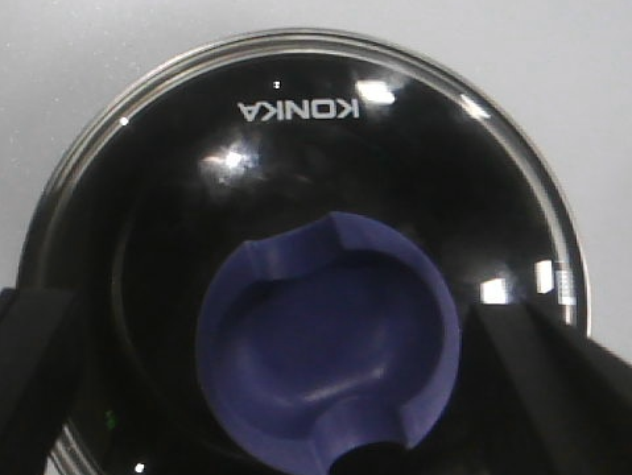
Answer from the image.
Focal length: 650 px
Input: Which is farther from the spot the photo was taken from, the point at (x=323, y=367) or the point at (x=79, y=174)?
Output: The point at (x=79, y=174).
Input: distance camera the point at (x=4, y=91)
Roughly is fine.
Output: Approx. 0.27 metres.
Input: How much is the distance from the point at (x=474, y=298) to the point at (x=595, y=156)? Roughly is fine.
Output: Approx. 0.14 metres.
Input: Checking: how far is the point at (x=4, y=91) from the point at (x=79, y=174)? Roughly is fine.
Output: Approx. 0.12 metres.
Input: How far is the point at (x=595, y=156) from where the picture was taken? Roughly is fine.
Output: Approx. 0.30 metres.
Input: Less than 0.1 metres between the lens and the point at (x=74, y=463)? Reply YES or NO.
Output: NO.
Input: If I drew a straight line from the point at (x=74, y=463) to the point at (x=504, y=239), how long would it be? Roughly is fine.
Output: Approx. 0.15 metres.
